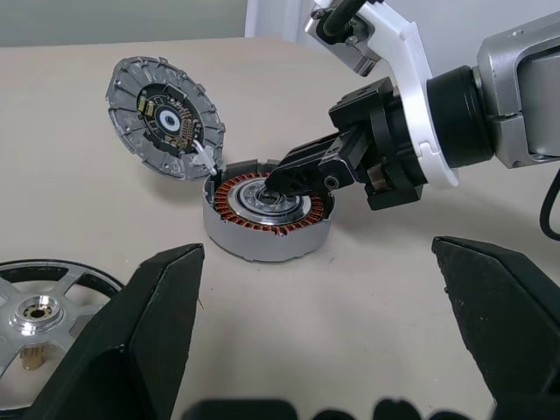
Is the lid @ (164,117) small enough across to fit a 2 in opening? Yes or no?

No

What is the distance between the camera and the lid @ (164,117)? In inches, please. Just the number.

9.0

